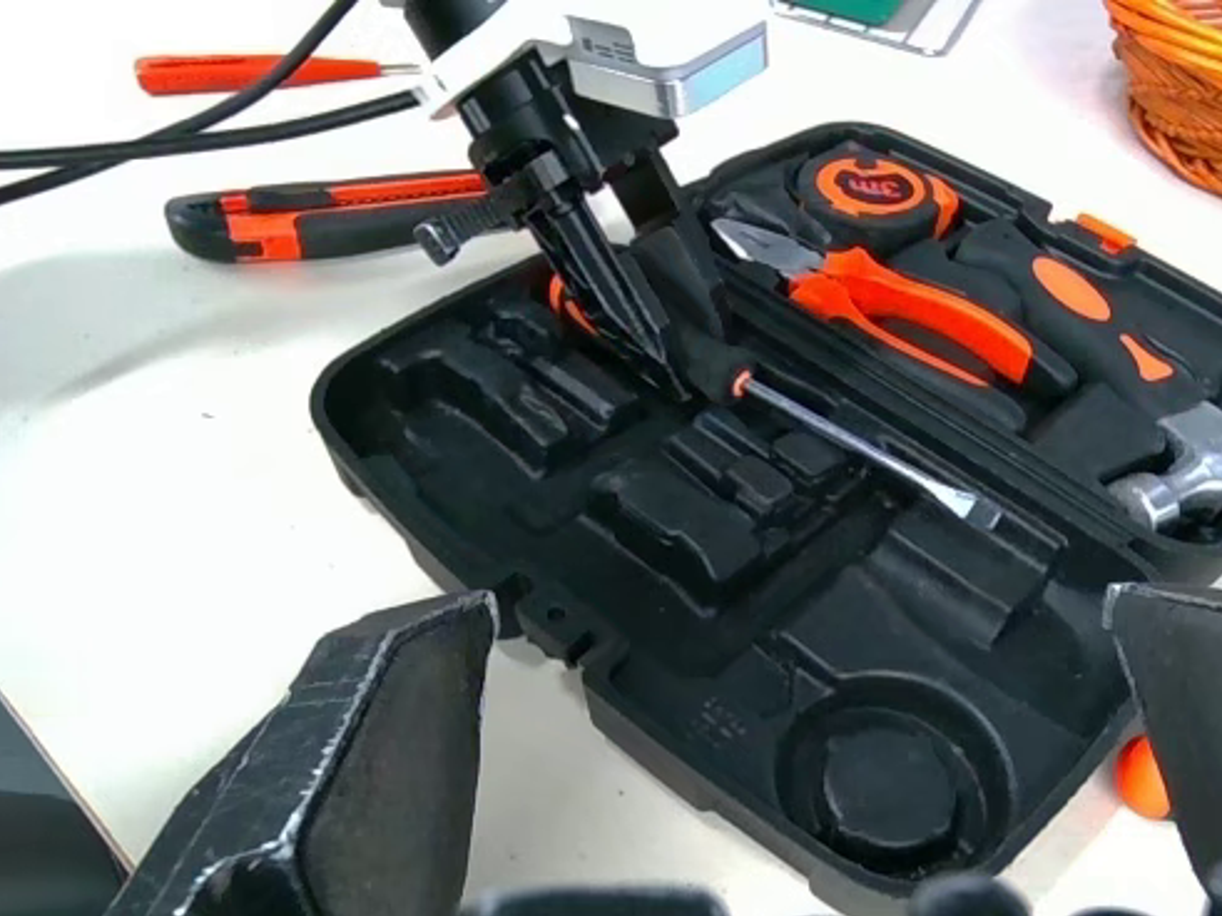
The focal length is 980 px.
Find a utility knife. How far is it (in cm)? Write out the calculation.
Position in the image: (329, 215)
Endpoints: (322, 183), (329, 258)
Size in the image = √((329 - 322)² + (258 - 183)²) = 75 px
True size ≈ 3.1 cm
Distance = focal length × true size / size in the image = 980 × 3.1 / 75 = 40.5 cm
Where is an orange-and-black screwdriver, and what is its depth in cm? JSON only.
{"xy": [857, 446], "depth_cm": 30.5}
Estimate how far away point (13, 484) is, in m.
0.310
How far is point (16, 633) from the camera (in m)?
0.276
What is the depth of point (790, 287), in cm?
35.6
